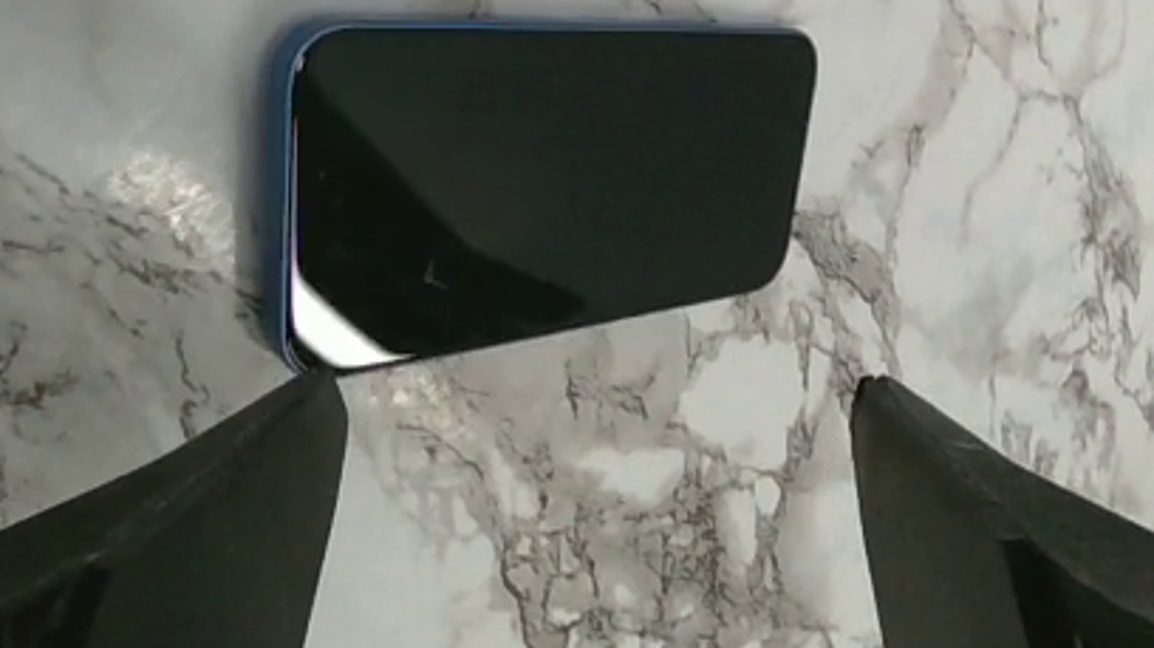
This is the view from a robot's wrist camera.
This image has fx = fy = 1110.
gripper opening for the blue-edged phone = 7cm
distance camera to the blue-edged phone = 23cm
